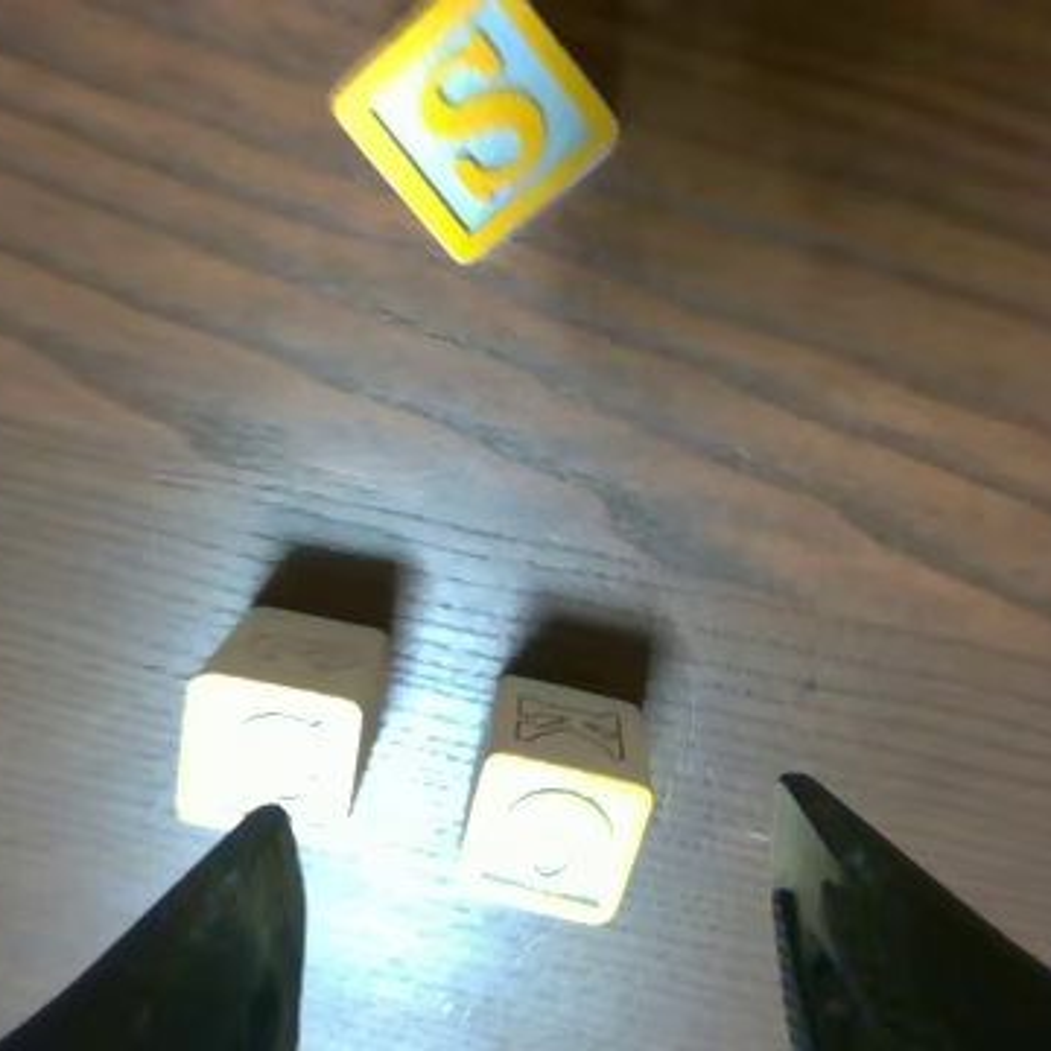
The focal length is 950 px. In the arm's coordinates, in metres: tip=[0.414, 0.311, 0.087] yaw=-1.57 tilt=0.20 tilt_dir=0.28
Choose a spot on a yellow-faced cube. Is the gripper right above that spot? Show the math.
Yellow-faced cube: at (564, 786)
Where the gripper would land: (535, 588)
Offset right in the picture ~ 0.007 m
Offset up in the picture ~ -0.026 m
Picture right, in the arm's axes = (cos(yaw), sin(yaw)) = (cos(-1.57), sin(-1.57)) = (0.001, -1.000)
Picture up, in the arm's axes = (-sin(yaw), cos(yaw)) = (1.000, 0.001)
Move = offset right * picture right + offset up * picture up = 0.007 * (0.001, -1.000) + (-0.026) * (1.000, 0.001) = (-0.026, -0.007) m
Goal = tip + move = (0.414, 0.311) + (-0.026, -0.007) = (0.388, 0.304) m
Distance to move = sqrt((-0.026)**2 + (-0.007)**2) = 0.027 m
Lined up (within 0.02 m)? 0.027 >= 0.02, so no
